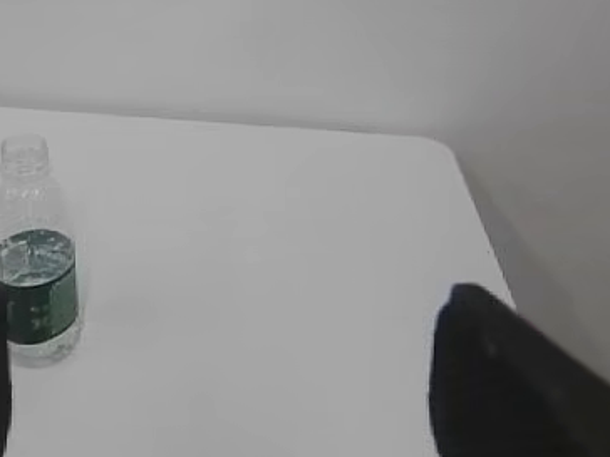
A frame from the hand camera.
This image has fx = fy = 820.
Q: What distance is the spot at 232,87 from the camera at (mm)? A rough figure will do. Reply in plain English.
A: 863mm, roughly.
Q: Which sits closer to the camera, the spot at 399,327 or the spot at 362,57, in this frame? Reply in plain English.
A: It's the spot at 399,327.
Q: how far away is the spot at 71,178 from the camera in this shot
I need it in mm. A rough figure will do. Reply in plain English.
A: The spot at 71,178 sits about 760mm away.
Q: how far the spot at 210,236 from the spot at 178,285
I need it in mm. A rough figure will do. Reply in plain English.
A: About 69mm apart.
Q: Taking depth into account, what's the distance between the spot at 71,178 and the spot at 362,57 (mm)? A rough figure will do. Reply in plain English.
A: I get 321mm.
